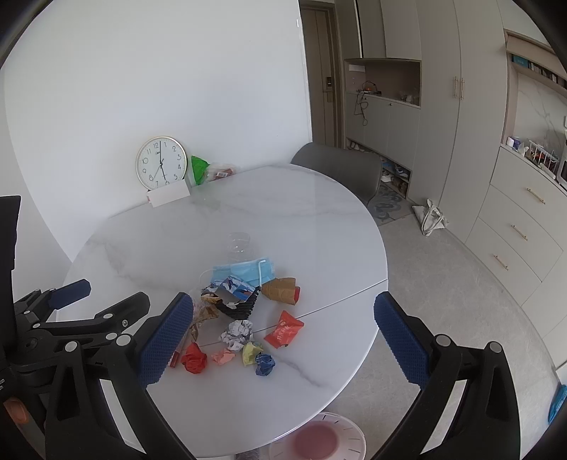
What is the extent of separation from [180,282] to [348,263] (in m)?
0.43

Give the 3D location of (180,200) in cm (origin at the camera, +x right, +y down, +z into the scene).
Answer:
(-43.4, -14.4, 84.8)

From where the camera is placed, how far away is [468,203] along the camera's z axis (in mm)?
1191

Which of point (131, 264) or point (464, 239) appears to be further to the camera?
point (464, 239)

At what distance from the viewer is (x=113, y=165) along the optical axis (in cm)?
72.3

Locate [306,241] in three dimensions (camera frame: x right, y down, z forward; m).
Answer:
(0.061, 0.021, 0.587)

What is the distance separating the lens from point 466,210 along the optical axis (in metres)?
1.22

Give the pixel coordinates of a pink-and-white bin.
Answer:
(319, 439)

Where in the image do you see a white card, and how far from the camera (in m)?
(169,195), 0.840 m

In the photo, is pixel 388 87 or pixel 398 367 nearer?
pixel 398 367

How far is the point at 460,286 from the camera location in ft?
3.60

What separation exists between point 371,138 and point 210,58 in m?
1.90

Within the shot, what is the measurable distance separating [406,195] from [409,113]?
792mm

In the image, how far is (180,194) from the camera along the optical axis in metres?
0.86

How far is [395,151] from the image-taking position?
1.79 meters

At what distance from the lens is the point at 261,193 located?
801 mm

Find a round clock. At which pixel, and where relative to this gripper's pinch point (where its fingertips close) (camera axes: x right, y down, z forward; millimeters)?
(161, 167), offset (-521, -321, 672)

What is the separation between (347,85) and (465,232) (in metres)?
1.99

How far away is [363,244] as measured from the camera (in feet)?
1.83

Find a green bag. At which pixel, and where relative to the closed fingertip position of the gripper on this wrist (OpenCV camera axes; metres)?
[198, 169], offset (-0.369, -0.319, 0.746)

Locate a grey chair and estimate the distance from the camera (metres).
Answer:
(340, 170), 0.870 metres

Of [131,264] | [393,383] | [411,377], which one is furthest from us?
[393,383]
